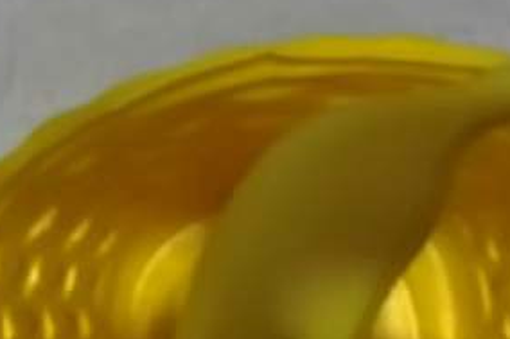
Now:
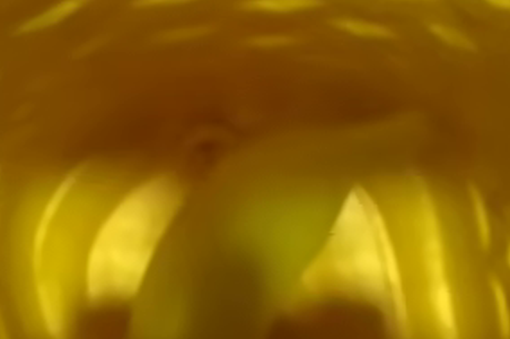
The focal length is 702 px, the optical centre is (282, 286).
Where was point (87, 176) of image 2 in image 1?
[180, 243]
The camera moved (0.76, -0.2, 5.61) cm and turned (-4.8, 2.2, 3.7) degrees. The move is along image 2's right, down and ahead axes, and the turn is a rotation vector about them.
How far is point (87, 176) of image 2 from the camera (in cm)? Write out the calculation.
Match in image 1: (180, 243)
Lens distortion: too large to triangulate
Depth by eye ≈ 19.6 cm
